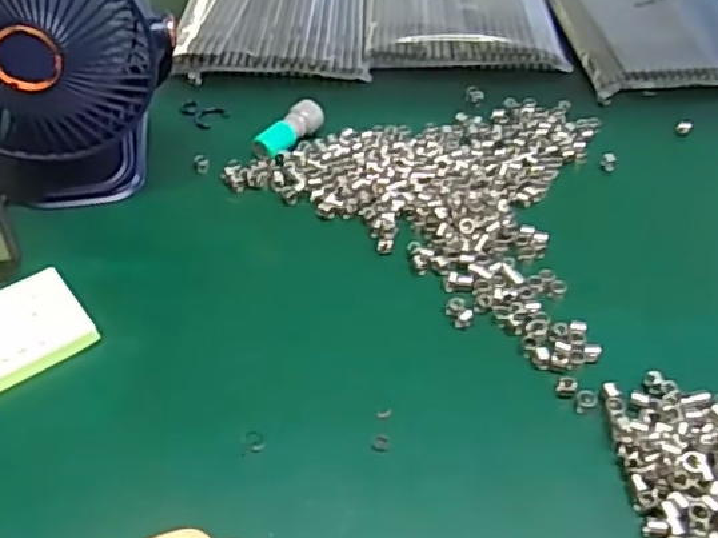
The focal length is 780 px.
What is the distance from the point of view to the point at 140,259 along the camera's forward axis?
0.52m

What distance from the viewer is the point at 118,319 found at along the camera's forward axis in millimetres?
471

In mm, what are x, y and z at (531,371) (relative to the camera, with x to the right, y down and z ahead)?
(99, 59, 442)

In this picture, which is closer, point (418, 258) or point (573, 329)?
point (573, 329)

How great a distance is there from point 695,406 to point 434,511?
0.510 ft

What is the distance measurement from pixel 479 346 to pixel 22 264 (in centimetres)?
29.2

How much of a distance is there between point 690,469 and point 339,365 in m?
0.19

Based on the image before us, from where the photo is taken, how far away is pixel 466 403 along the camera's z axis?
42.7 centimetres

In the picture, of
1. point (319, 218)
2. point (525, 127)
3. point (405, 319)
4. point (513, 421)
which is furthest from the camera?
point (525, 127)

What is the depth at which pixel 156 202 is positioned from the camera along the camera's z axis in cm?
56.5

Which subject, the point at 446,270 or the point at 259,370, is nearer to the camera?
the point at 259,370

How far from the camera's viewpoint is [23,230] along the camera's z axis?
53.5 centimetres

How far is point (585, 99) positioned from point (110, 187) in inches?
15.73

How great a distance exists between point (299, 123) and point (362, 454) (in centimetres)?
29.8

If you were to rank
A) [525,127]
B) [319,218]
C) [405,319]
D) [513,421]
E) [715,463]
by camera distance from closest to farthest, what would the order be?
1. [715,463]
2. [513,421]
3. [405,319]
4. [319,218]
5. [525,127]

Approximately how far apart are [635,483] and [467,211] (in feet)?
0.71

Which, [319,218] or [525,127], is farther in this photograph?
[525,127]

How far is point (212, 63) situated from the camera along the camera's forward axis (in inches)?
27.25

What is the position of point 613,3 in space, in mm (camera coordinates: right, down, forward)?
(259, -270, 770)

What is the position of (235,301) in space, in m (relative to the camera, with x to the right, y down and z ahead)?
(-0.075, 0.019, 0.483)

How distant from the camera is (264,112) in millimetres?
649

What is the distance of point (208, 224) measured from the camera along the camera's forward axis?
1.790 feet

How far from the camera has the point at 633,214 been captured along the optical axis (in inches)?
22.42
